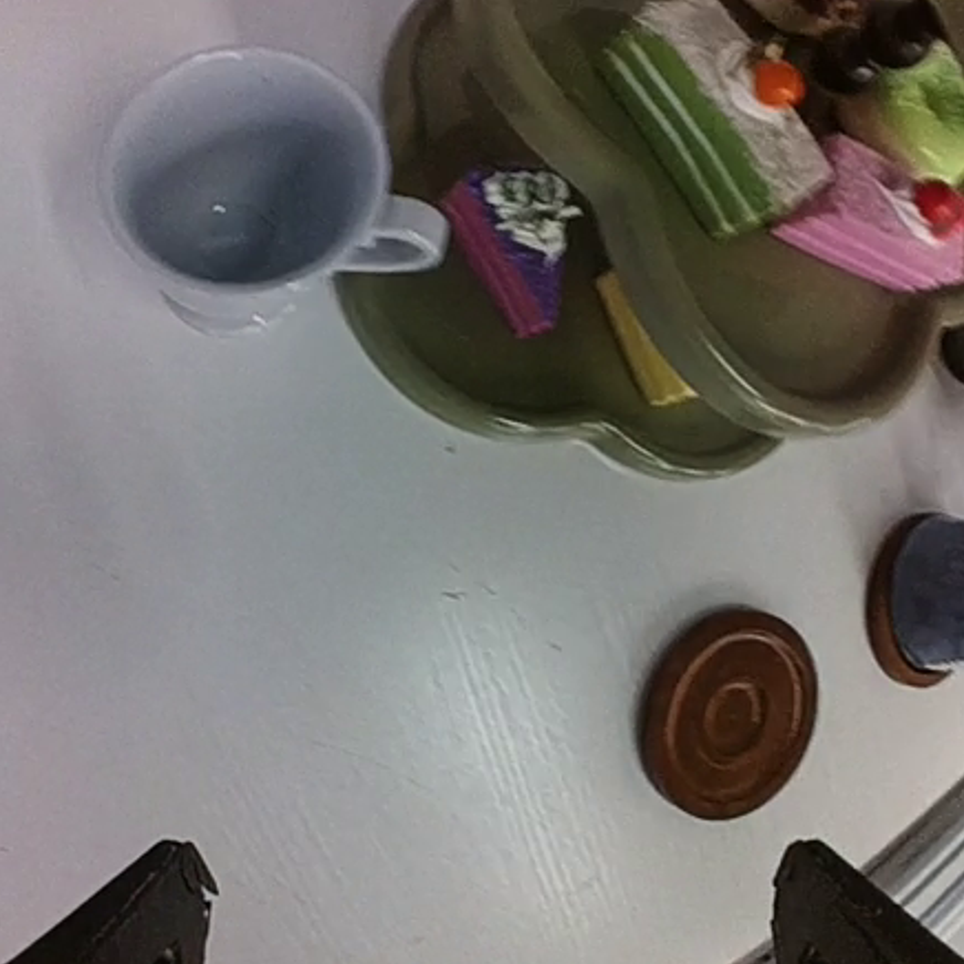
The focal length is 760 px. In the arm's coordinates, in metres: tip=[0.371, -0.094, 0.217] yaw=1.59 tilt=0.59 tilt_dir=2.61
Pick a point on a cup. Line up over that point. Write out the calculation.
Cup: pixel (244, 173)
Going straight down, the gripper lands at: (321, 658)
Offset right in the picture ≈ -0.040 m
Offset up in the picture ≈ 0.180 m
Picture right, in the arm's axes = (cos(yaw), sin(yaw)) = (cos(1.59), sin(1.59)) = (-0.019, 1.000)
Picture up, in the arm's axes = (-sin(yaw), cos(yaw)) = (-1.000, -0.019)
Move = offset right * picture right + offset up * picture up = -0.040 * (-0.019, 1.000) + 0.180 * (-1.000, -0.019) = (-0.179, -0.043) m
New position = tip + move = (0.371, -0.094) + (-0.179, -0.043) = (0.192, -0.137) m
Length of the move = sqrt((-0.179)^2 + (-0.043)^2) = 0.184 m
Lined up before moving (within 0.02 m)? 0.184 >= 0.02, so no
